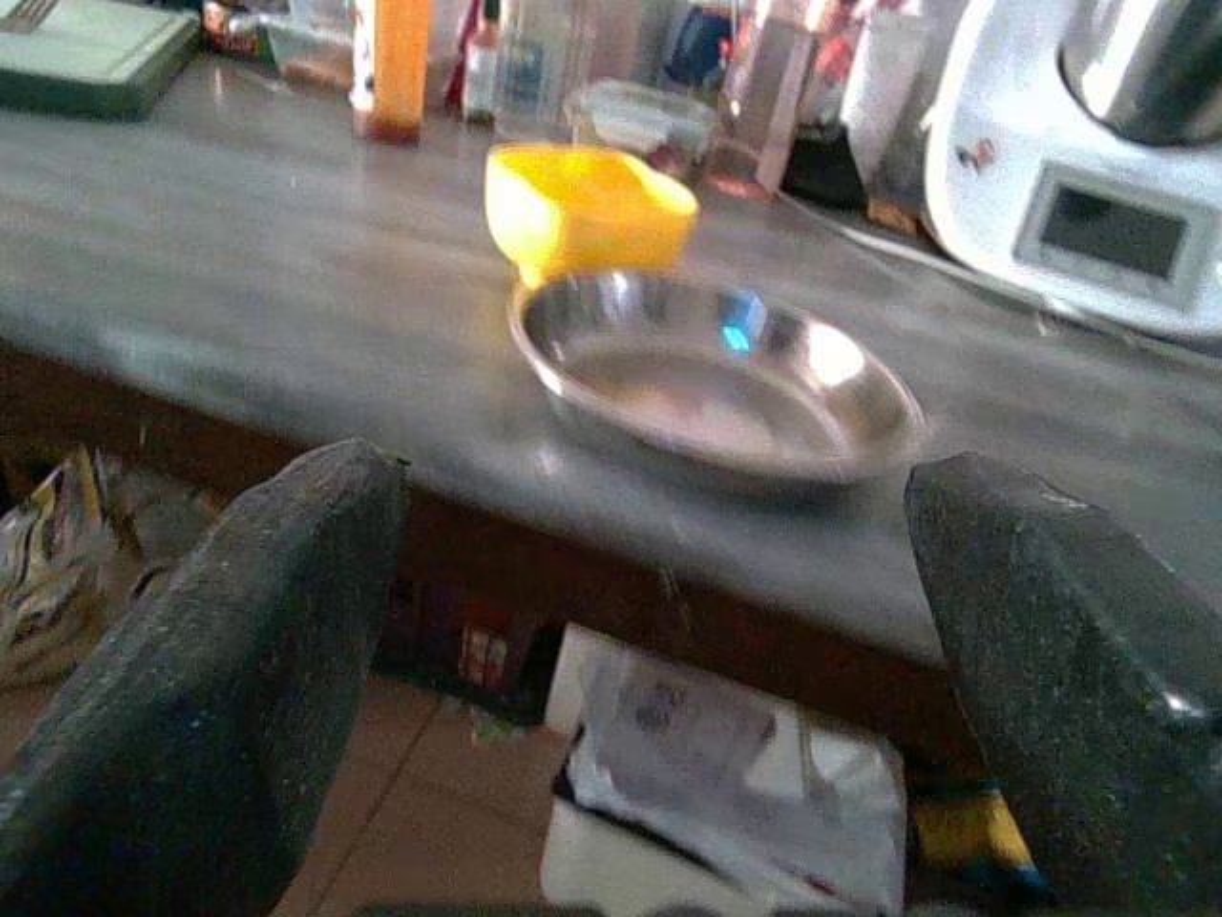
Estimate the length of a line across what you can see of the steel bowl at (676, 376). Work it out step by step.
Real size ≈ 15.0 cm
Endpoints: (520, 348), (922, 421)
Size in the image = √((922 - 520)² + (421 - 348)²) = 409 px
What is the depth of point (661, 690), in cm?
79.4
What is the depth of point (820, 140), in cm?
72.7
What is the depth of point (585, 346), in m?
0.31
